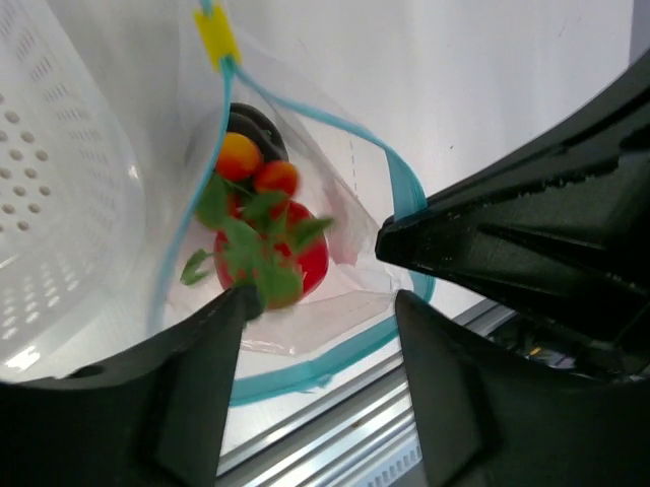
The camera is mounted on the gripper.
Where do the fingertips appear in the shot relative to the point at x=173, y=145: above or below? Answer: In the shot, the fingertips are below the point at x=173, y=145.
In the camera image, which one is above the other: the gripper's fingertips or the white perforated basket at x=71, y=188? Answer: In the camera image, the white perforated basket at x=71, y=188 is above the gripper's fingertips.
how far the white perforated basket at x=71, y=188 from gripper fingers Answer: The fingertips are 192mm from the white perforated basket at x=71, y=188.
